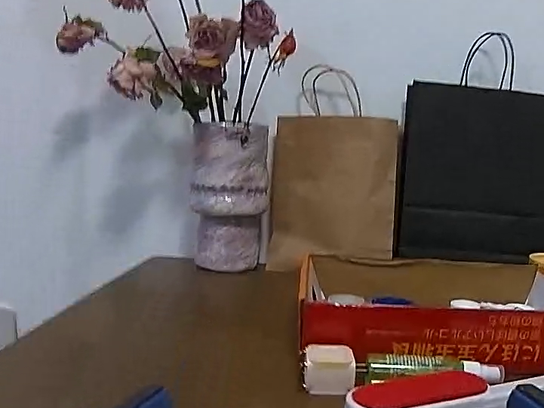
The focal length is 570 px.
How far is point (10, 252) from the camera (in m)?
1.042
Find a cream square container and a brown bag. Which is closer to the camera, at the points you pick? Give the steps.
Cream square container: pixel (328, 367), depth ≈ 48.3 cm
Brown bag: pixel (333, 191), depth ≈ 92.1 cm
Compare the depths: 48.3 < 92.1
Closer: cream square container
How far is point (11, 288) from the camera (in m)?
1.058
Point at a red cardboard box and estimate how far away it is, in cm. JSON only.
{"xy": [449, 334], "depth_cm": 53.3}
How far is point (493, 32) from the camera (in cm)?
91.8
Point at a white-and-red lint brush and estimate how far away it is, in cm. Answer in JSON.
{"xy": [420, 402], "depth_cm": 42.3}
